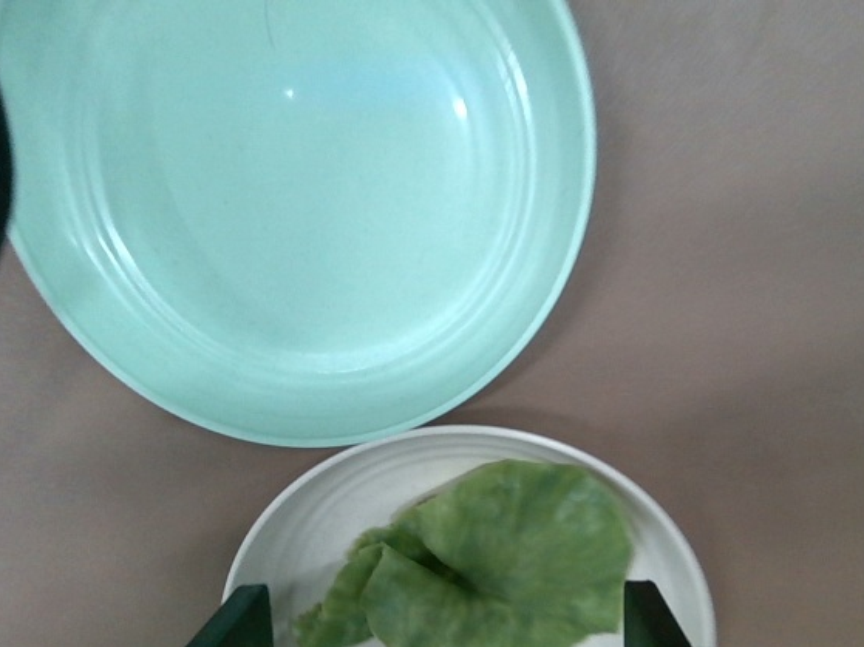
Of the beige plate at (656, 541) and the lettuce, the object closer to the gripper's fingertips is the lettuce.
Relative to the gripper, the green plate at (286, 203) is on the left.
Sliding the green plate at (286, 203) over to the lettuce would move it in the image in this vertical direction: down.
